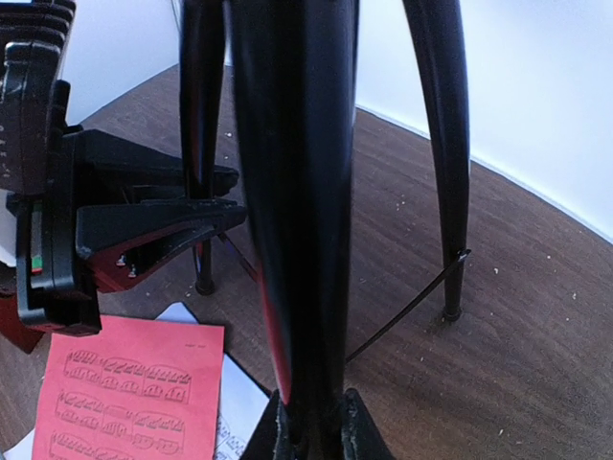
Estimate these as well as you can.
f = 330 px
the spot at pixel 544,112 camera range:
332 mm.
the spot at pixel 404,17 / the spot at pixel 81,437 distance:
636 mm.
viewer distance to the spot at pixel 397,42:
413 mm.
the spot at pixel 148,133 vs the spot at pixel 81,437 nearer:
The spot at pixel 81,437.
